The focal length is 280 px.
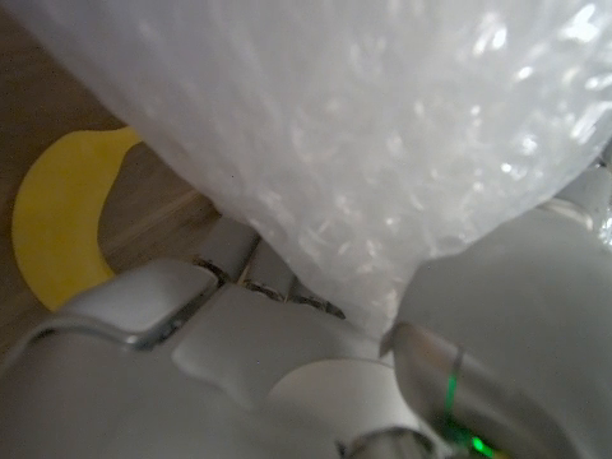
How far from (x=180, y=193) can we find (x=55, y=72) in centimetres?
10.2

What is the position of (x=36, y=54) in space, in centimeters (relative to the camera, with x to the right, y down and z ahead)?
(-13.6, -8.2, 15.8)

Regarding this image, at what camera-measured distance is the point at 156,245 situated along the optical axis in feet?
0.820

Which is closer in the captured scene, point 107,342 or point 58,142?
point 107,342

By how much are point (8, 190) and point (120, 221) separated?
0.197ft

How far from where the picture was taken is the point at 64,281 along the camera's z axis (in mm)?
180

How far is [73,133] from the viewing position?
17.4cm

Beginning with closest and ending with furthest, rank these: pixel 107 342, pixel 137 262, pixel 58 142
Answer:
pixel 107 342 → pixel 58 142 → pixel 137 262

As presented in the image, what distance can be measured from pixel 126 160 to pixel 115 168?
22 mm

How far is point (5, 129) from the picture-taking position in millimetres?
159

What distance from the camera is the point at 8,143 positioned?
0.530 feet

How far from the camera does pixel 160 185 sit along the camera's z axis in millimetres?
234

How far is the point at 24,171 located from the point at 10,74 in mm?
45

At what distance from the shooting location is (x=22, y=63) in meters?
0.156

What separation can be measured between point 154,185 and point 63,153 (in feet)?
0.210

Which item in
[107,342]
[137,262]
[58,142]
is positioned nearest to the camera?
[107,342]

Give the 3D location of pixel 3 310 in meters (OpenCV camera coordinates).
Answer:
(-0.185, 0.046, 0.187)

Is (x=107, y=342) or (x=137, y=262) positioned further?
(x=137, y=262)

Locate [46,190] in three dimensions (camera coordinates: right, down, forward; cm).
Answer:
(-14.1, -1.9, 16.7)

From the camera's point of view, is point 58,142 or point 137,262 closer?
point 58,142

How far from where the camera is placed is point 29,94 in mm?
162

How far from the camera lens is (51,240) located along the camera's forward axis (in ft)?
0.562
